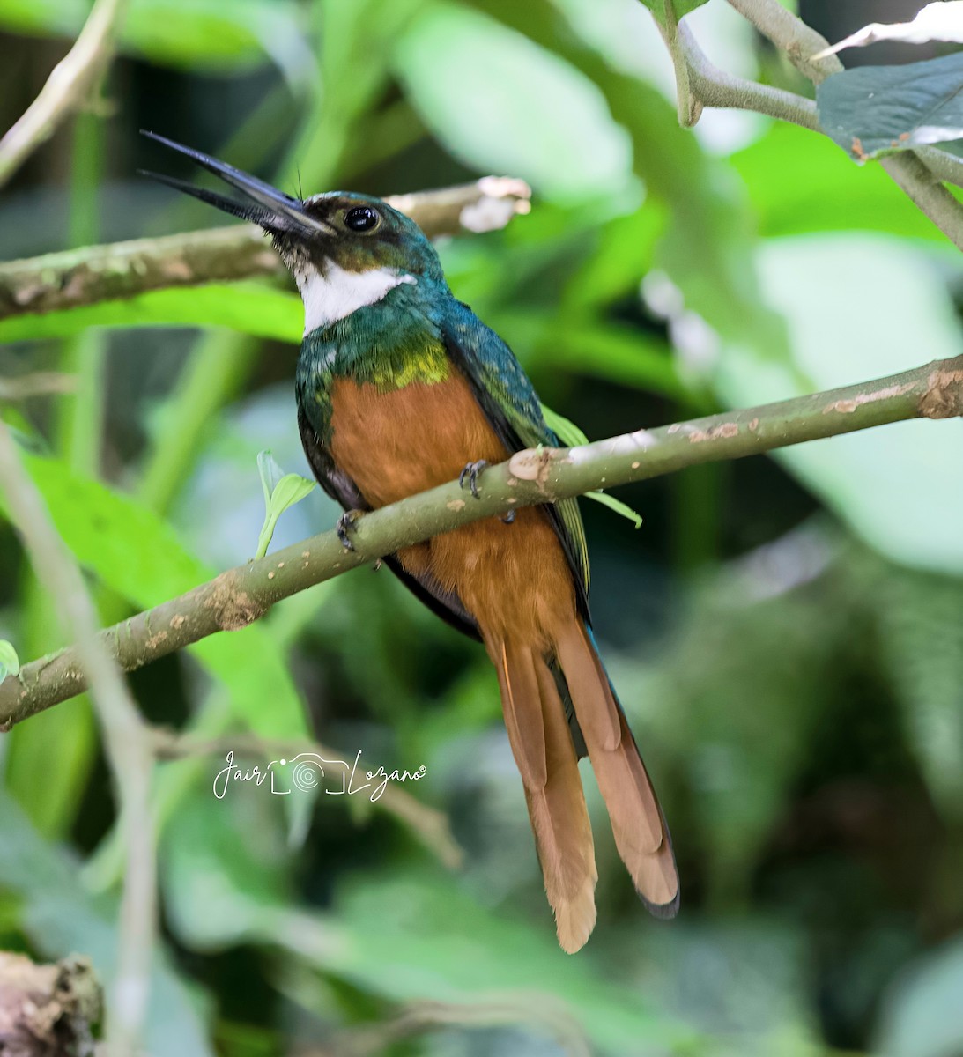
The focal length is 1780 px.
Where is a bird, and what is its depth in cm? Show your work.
Location: (487, 570)
Endpoints: (164, 138), (652, 912)
Size in the image = √((652 - 164)² + (912 - 138)²) = 915 px
True size ≈ 25.4 cm
Distance from the camera = focal length · true size / size in the image = 1780 · 25.4 / 915 = 49.4 cm
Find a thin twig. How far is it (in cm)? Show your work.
Location: (292, 749)
Endpoints: (154, 728), (463, 852)
Size in the image = √((463 - 154)² + (852 - 728)²) = 333 px
True size ≈ 8.2 cm
Distance from the camera = focal length · true size / size in the image = 1780 · 8.2 / 333 = 43.8 cm
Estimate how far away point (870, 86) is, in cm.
35.8
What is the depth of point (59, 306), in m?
0.495
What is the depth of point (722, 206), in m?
0.579
